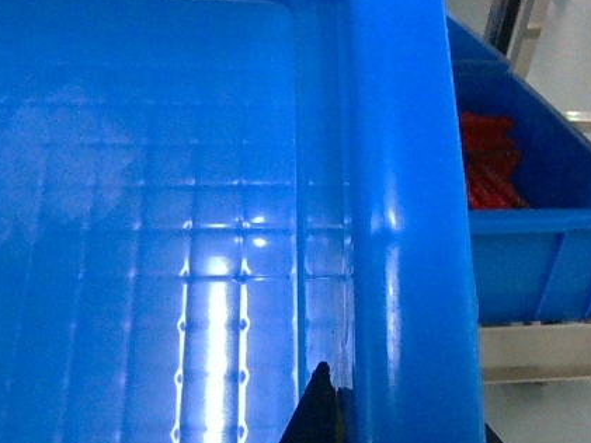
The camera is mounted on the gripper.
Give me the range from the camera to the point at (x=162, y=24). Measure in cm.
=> The depth is 28.0 centimetres.
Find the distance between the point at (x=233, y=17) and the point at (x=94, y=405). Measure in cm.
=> Just about 18.8 centimetres.
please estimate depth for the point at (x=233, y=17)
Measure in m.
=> I'd say 0.282 metres.
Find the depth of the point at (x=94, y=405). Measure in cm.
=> 21.9 centimetres from the camera.
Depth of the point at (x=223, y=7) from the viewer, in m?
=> 0.283 metres, roughly.
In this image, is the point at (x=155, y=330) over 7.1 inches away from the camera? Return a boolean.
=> true
